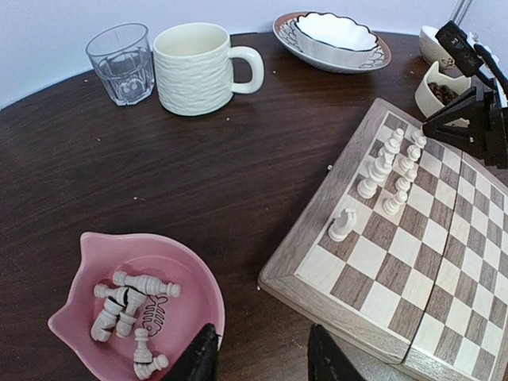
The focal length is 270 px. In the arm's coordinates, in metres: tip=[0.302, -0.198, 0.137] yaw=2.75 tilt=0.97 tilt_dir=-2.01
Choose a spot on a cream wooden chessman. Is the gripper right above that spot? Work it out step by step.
Cream wooden chessman: at (148, 285)
Where the gripper would land: (252, 339)
Gap right in the picture ≈ -0.084 m
Gap up in the picture ≈ 0.037 m
Picture right, in the arm's axes = (cos(yaw), sin(yaw)) = (cos(2.75), sin(2.75)) = (-0.924, 0.382)
Picture up, in the arm's axes = (-sin(yaw), cos(yaw)) = (-0.382, -0.924)
Move = gap right · picture right + gap up · picture up = -0.084 · (-0.924, 0.382) + 0.037 · (-0.382, -0.924) = (0.063, -0.066) m
Goal = tip + move = (0.302, -0.198) + (0.063, -0.066) = (0.365, -0.264) m
Length of the move = √(0.063² + (-0.066)²) = 0.091 m
Lined up (within 0.02 m)? 0.091 ≥ 0.02, so no
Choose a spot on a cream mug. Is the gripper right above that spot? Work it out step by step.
Cream mug: at (189, 65)
Where the gripper would land: (252, 339)
Gap right in the picture ≈ -0.077 m
Gap up in the picture ≈ 0.245 m
Picture right, in the arm's axes = (cos(yaw), sin(yaw)) = (cos(2.75), sin(2.75)) = (-0.924, 0.382)
Picture up, in the arm's axes = (-sin(yaw), cos(yaw)) = (-0.382, -0.924)
Move = gap right · picture right + gap up · picture up = -0.077 · (-0.924, 0.382) + 0.245 · (-0.382, -0.924) = (-0.022, -0.256) m
Goal = tip + move = (0.302, -0.198) + (-0.022, -0.256) = (0.280, -0.454) m
Length of the move = √((-0.022)² + (-0.256)²) = 0.257 m
Lined up (within 0.02 m)? 0.257 ≥ 0.02, so no
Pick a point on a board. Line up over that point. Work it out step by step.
Board: at (411, 289)
Where the gripper would land: (252, 339)
Gap right in the picture ≈ 0.139 m
Gap up in the picture ≈ 0.035 m
Picture right, in the arm's axes = (cos(yaw), sin(yaw)) = (cos(2.75), sin(2.75)) = (-0.924, 0.382)
Picture up, in the arm's axes = (-sin(yaw), cos(yaw)) = (-0.382, -0.924)
Move = gap right · picture right + gap up · picture up = 0.139 · (-0.924, 0.382) + 0.035 · (-0.382, -0.924) = (-0.142, 0.021) m
Goal = tip + move = (0.302, -0.198) + (-0.142, 0.021) = (0.160, -0.177) m
Length of the move = √((-0.142)² + 0.021²) = 0.144 m
Lined up already (within 0.02 m)? 0.144 ≥ 0.02, so no
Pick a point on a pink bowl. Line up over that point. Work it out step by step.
Pink bowl: at (173, 321)
Where the gripper would land: (252, 339)
Gap right in the picture ≈ -0.065 m
Gap up in the picture ≈ 0.011 m
Picture right, in the arm's axes = (cos(yaw), sin(yaw)) = (cos(2.75), sin(2.75)) = (-0.924, 0.382)
Picture up, in the arm's axes = (-sin(yaw), cos(yaw)) = (-0.382, -0.924)
Move = gap right · picture right + gap up · picture up = -0.065 · (-0.924, 0.382) + 0.011 · (-0.382, -0.924) = (0.056, -0.035) m
Goal = tip + move = (0.302, -0.198) + (0.056, -0.035) = (0.358, -0.233) m
Length of the move = √(0.056² + (-0.035)²) = 0.066 m
Lined up already (within 0.02 m)? 0.066 ≥ 0.02, so no
